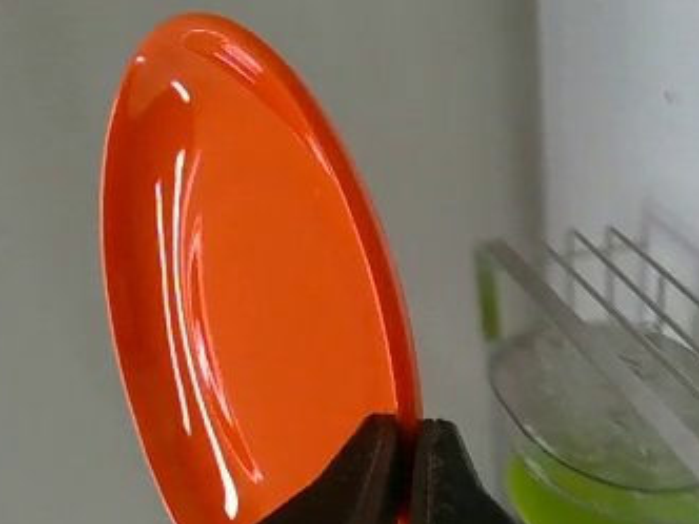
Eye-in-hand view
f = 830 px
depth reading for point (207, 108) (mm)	203
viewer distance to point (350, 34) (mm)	595
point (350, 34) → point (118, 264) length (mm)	387
